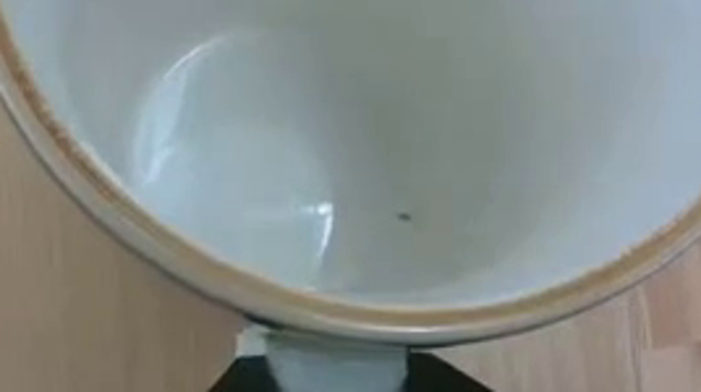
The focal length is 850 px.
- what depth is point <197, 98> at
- 0.140m or so.
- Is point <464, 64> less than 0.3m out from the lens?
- Yes.
